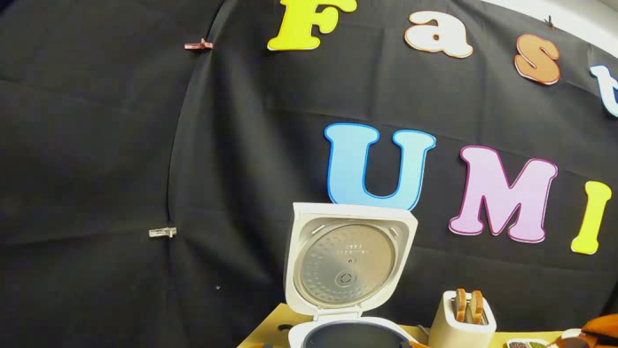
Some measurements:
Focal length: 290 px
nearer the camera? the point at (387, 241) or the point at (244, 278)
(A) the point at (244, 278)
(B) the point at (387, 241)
B
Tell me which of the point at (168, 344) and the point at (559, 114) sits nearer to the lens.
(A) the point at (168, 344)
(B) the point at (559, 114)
B
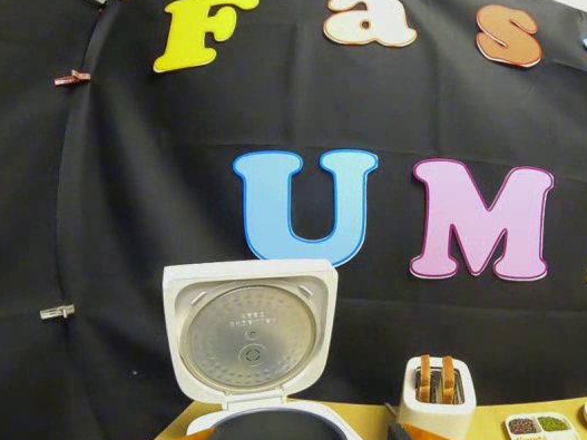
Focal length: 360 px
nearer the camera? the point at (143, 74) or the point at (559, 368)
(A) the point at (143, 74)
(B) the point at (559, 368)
B
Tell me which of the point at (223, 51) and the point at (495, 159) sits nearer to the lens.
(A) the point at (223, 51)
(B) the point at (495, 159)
B
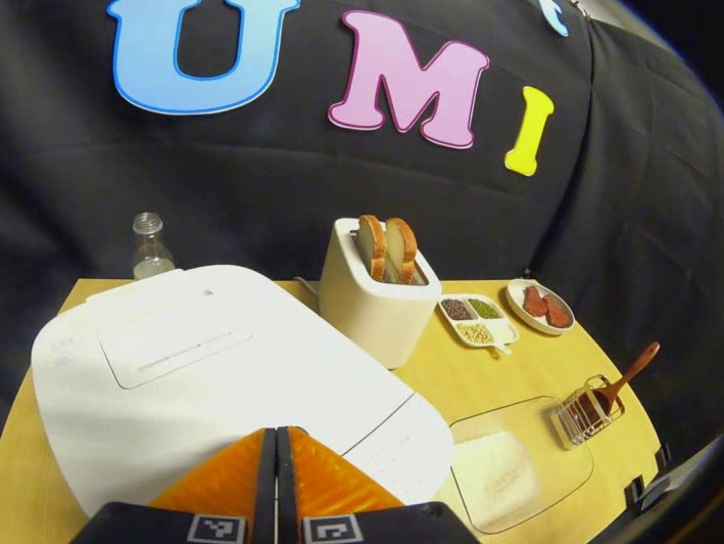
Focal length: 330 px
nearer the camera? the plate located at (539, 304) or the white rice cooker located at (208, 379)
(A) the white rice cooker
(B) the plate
A
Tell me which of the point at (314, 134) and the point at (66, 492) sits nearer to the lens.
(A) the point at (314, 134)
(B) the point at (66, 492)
B
